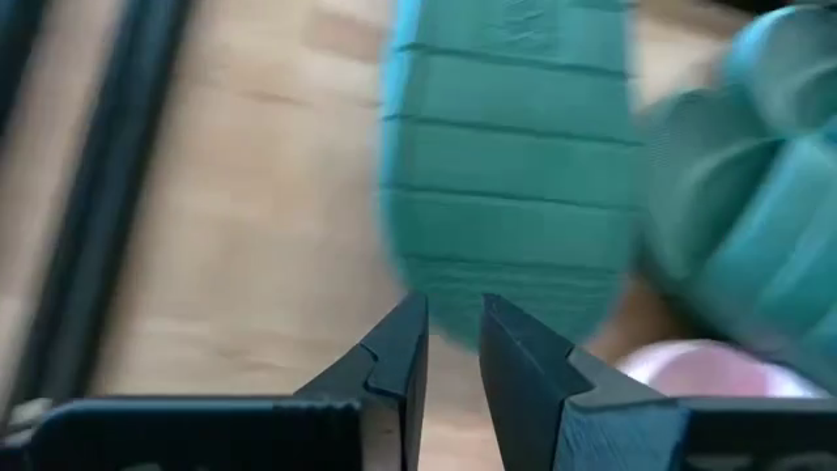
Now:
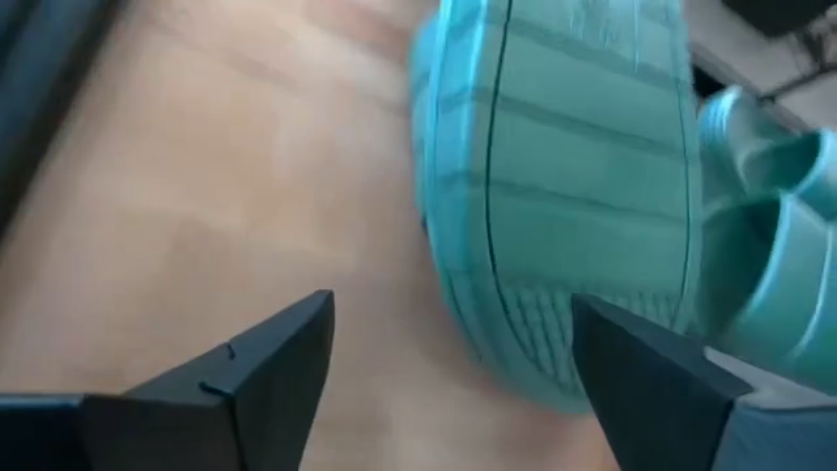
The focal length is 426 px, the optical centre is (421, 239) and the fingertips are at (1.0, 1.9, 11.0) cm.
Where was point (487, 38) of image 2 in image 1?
[409, 69]
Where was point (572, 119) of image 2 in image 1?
[491, 125]
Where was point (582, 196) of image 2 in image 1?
[501, 192]
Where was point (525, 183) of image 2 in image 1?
[444, 187]
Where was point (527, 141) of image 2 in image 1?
[448, 149]
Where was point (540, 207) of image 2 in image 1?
[463, 198]
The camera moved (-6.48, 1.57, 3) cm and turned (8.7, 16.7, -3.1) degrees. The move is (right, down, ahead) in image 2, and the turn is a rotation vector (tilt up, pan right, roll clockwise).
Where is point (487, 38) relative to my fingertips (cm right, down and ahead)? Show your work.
Match in image 1: (409, 69)
Lens distortion: small
Without the rotation = (409, 69) rotated by (-8.7, -16.7, 3.1) degrees = (291, 131)
Parallax in x = 291 − 487 = -196 px
Pixels from centre = 291 − 421 = -130 px
Depth = (focal length × move right − pixels from centre × move ahead) ÷ parallax = (426 × (-6.48) − (-130) × 3) ÷ (-196) = (-2760.48 − (-390)) ÷ (-196) = -2370.48 ÷ (-196) = 12.1 cm
Right of the camera = (x − centre x) × depth ÷ focal length = (487 − 421) × 12.1 ÷ 426 = 1.9 cm
Down from the camera = (y − centre y) × depth ÷ focal length = (38 − 239) × 12.1 ÷ 426 = -5.7 cm
From the fingertips = (right, down, depth) − fingertips = (1.9, -5.7, 12.1) − (1.0, 1.9, 11.0) = (0.9, -7.6, 1.1) cm
Between the fingers? no
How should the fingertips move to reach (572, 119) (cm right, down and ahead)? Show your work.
Match in image 1: (491, 125)
Lens distortion: small
Without the rotation = (491, 125) rotated by (-8.7, -16.7, 3.1) degrees = (370, 193)
Parallax in x = 370 − 572 = -202 px
Pixels from centre = 370 − 421 = -51 px
Depth = (focal length × move right − pixels from centre × move ahead) ÷ parallax = (426 × (-6.48) − (-51) × 3) ÷ (-202) = (-2760.48 − (-153)) ÷ (-202) = -2607.48 ÷ (-202) = 12.9 cm
Right of the camera = (x − centre x) × depth ÷ focal length = (572 − 421) × 12.9 ÷ 426 = 4.6 cm
Down from the camera = (y − centre y) × depth ÷ focal length = (119 − 239) × 12.9 ÷ 426 = -3.6 cm
From the fingertips = (right, down, depth) − fingertips = (4.6, -3.6, 12.9) − (1.0, 1.9, 11.0) = (3.6, -5.5, 1.9) cm
Between the fingers? no
